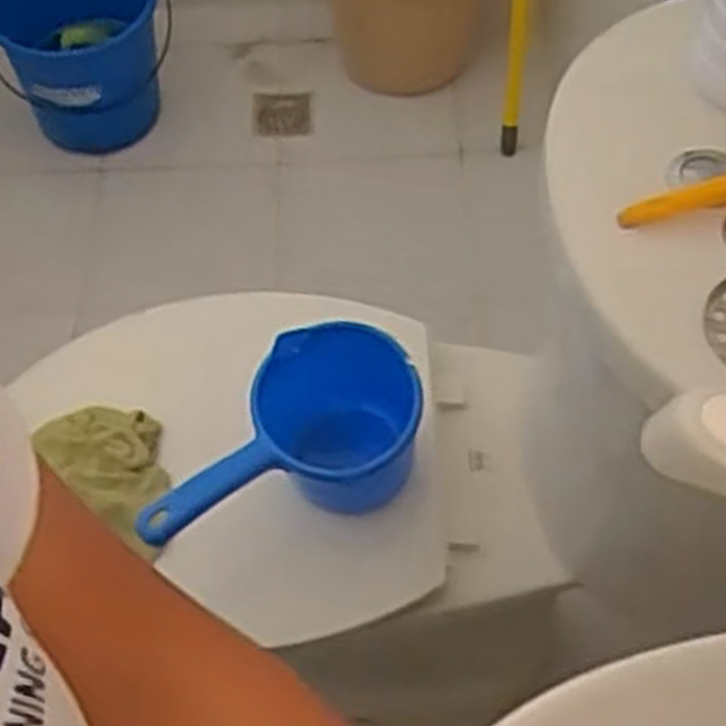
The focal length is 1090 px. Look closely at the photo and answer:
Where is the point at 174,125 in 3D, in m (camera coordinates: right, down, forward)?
(-0.320, -0.403, 1.801)

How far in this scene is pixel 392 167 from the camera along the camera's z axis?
1782 millimetres

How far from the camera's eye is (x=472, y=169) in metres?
1.77

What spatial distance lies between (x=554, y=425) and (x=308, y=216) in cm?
85.5

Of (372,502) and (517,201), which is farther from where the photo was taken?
(517,201)

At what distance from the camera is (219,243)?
1789 millimetres

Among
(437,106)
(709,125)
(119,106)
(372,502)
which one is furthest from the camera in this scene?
(437,106)

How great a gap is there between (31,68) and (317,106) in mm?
473

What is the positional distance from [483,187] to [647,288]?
101.4cm

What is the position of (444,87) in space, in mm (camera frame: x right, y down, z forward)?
(146, -491, 1909)

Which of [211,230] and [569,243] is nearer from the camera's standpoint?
[569,243]

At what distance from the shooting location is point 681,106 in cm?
74.4

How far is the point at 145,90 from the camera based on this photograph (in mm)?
1647

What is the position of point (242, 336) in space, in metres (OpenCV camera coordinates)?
(-0.127, -0.029, 1.133)

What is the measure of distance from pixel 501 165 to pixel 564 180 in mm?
1007

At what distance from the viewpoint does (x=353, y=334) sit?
918 millimetres

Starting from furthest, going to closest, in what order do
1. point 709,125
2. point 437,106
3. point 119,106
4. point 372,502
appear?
point 437,106 > point 119,106 > point 372,502 > point 709,125

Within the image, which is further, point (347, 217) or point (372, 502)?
point (347, 217)

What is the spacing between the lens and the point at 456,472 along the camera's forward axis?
104.5cm

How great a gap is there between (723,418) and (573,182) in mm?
470

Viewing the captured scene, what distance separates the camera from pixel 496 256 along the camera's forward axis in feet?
5.67

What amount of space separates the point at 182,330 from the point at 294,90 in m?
0.78

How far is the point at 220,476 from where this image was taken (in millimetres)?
866
